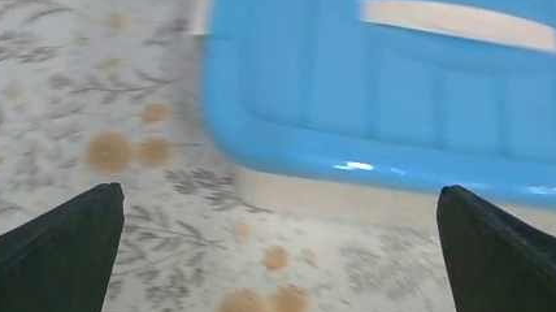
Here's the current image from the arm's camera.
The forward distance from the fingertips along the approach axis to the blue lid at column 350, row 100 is 148 millimetres.
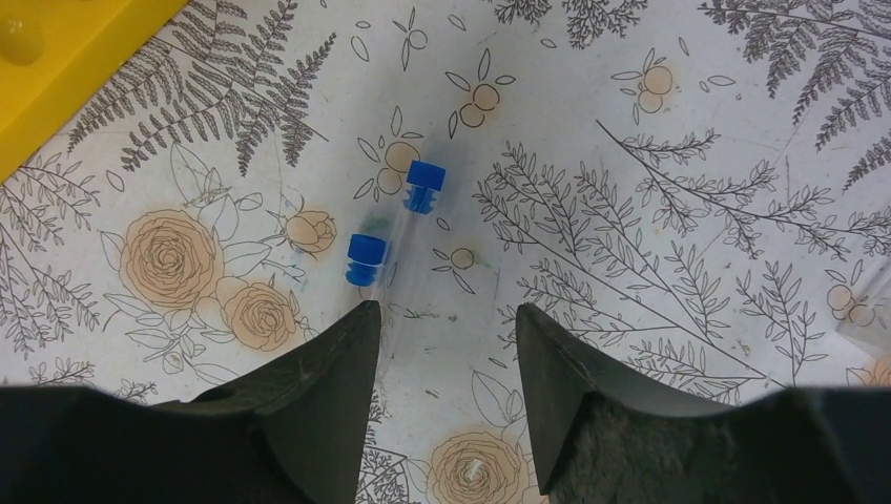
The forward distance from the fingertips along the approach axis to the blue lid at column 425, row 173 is 40 millimetres.
